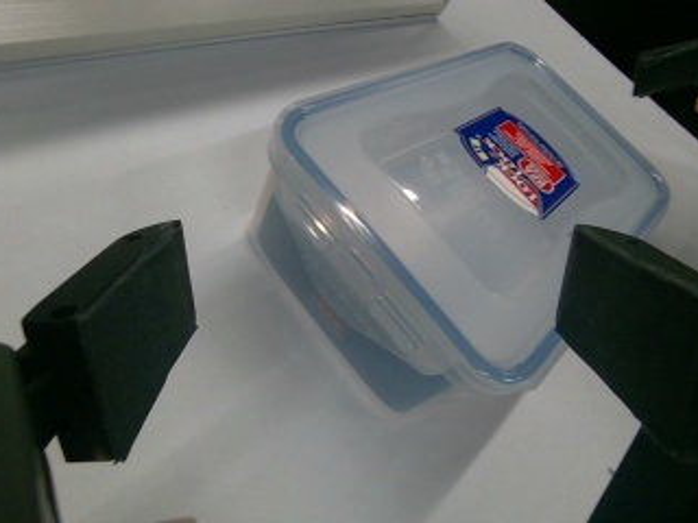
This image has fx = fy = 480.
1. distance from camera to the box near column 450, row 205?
17.0 cm.
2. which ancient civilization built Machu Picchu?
the Inca
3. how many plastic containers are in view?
There is one plastic container.
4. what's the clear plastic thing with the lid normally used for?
storing food
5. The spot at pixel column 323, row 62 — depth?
31.4 cm.
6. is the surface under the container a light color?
Yes, it's a whitish surface.
